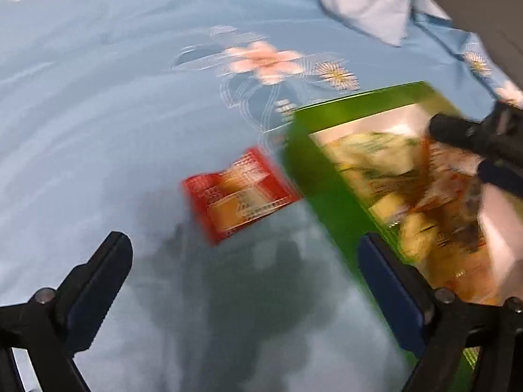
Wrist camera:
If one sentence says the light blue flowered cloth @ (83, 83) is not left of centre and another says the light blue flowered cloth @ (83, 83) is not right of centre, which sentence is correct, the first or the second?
the second
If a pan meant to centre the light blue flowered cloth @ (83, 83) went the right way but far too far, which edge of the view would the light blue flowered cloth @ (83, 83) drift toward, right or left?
right
